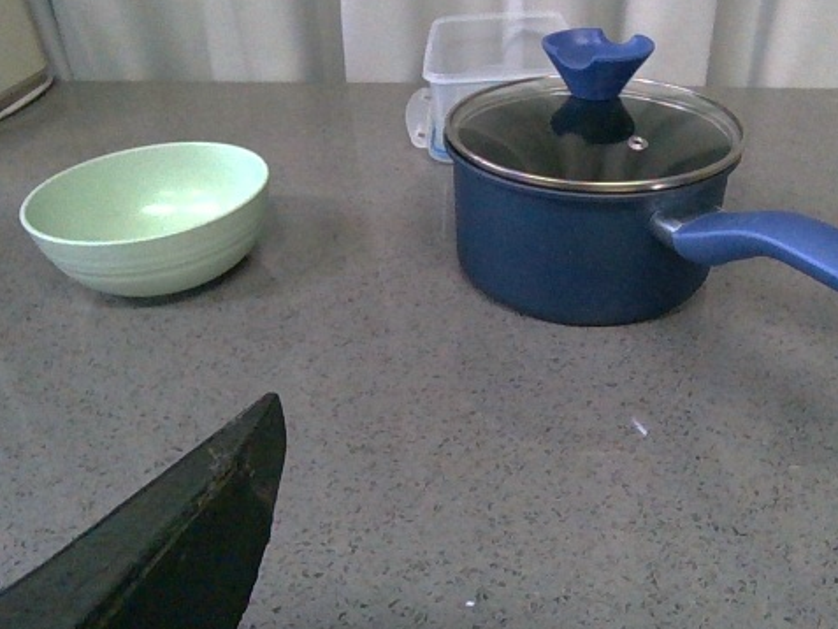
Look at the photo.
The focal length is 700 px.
[request] Operator question: is the pale mint-green matte bowl seen at (141, 222) to the gripper's left in this view? Reply YES or NO.
[reply] YES
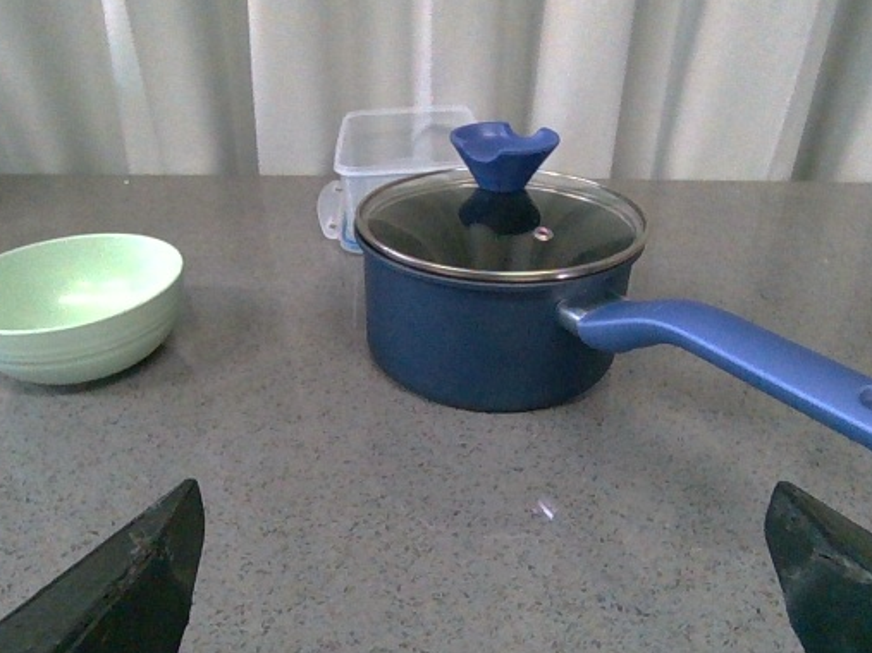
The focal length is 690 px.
[request] Operator question: is the pale mint-green matte bowl seen at (57, 311) to the gripper's left in this view? Reply YES or NO.
[reply] YES
